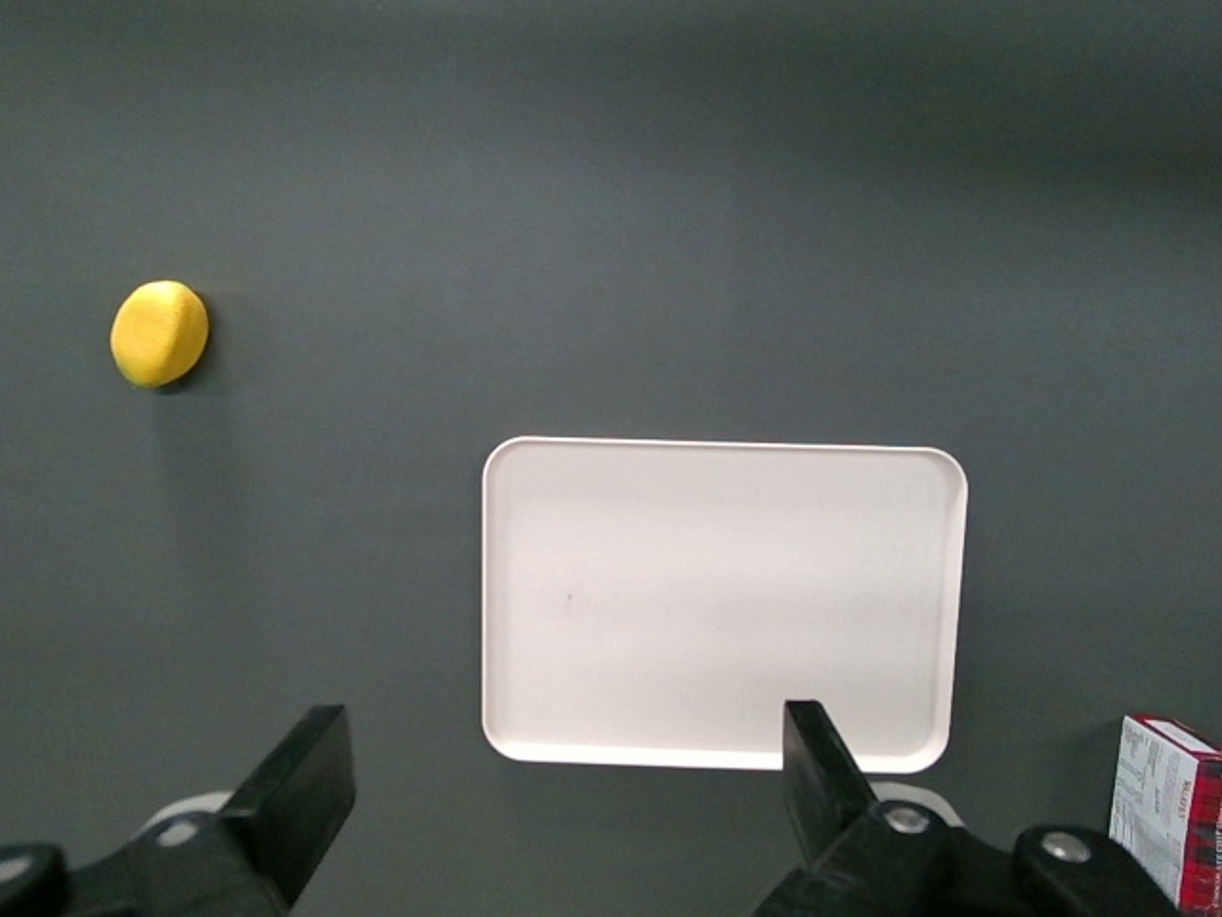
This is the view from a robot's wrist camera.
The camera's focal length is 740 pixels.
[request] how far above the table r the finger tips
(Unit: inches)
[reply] 17.0
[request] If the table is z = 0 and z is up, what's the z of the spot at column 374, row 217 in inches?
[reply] 0.0
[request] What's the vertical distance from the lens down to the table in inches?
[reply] 23.2
